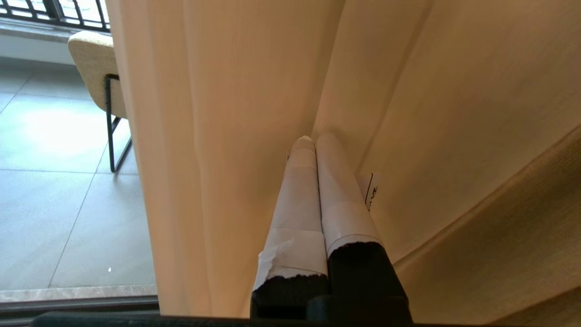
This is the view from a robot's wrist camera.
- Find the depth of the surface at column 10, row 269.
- Roughly 1.17 m.
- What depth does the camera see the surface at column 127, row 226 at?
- Close to 1.39 m.
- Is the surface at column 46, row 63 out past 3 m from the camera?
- No.
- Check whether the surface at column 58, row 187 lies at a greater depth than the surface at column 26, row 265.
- Yes.
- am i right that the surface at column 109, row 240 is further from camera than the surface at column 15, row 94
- No.
